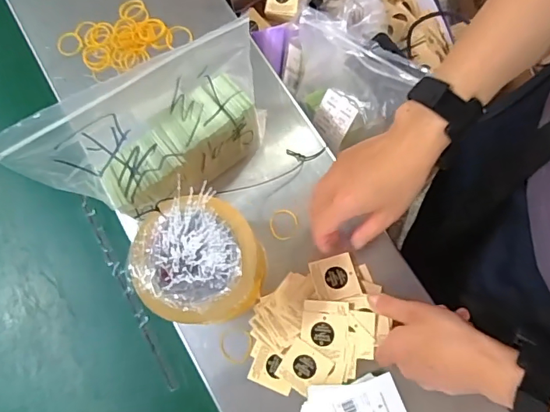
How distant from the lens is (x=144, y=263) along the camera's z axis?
382 mm

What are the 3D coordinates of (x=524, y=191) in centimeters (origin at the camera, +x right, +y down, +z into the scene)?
(22.4, -1.3, 41.8)

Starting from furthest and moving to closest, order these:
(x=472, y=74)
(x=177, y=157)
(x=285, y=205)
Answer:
(x=285, y=205)
(x=177, y=157)
(x=472, y=74)

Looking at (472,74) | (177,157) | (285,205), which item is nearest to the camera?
(472,74)

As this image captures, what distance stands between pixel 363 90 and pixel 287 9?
199 mm

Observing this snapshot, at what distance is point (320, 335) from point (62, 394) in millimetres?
292

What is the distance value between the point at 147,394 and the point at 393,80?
0.43m

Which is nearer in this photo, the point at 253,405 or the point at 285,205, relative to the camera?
the point at 253,405

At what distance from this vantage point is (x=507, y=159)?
43.3 cm

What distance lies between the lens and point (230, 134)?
475 millimetres

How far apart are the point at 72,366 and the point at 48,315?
6.5 centimetres

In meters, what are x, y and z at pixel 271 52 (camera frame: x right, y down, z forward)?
(-0.004, -0.197, 0.593)

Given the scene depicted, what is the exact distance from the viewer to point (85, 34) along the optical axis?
59.0 cm

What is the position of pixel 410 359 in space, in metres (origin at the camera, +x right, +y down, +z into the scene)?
(0.115, 0.130, 0.398)

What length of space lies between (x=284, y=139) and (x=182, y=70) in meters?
0.17

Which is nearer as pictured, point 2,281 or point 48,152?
point 48,152

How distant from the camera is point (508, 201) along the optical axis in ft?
1.45

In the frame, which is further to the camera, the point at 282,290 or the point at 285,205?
the point at 285,205

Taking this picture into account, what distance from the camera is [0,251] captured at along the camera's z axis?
0.55m

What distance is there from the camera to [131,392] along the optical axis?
498 mm

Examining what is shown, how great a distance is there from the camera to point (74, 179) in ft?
1.34

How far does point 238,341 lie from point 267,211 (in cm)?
14.1

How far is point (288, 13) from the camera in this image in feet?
2.15
